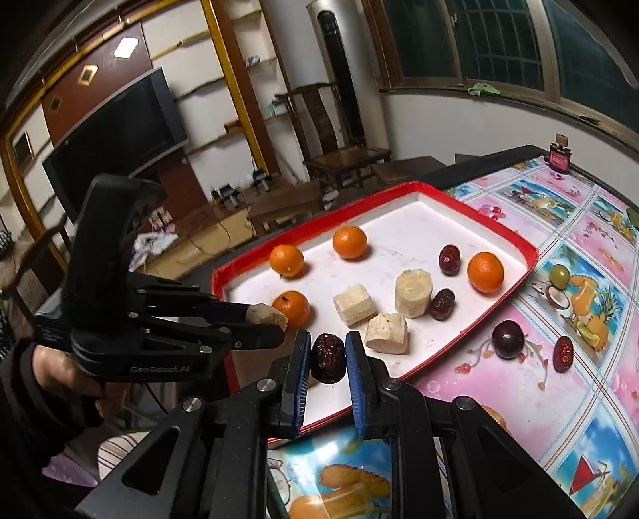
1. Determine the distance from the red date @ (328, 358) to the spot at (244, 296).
approx. 18 cm
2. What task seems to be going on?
Picking up and sorting food items
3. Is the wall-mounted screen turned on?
No, the screen is dark.
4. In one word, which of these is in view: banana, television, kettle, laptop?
Television
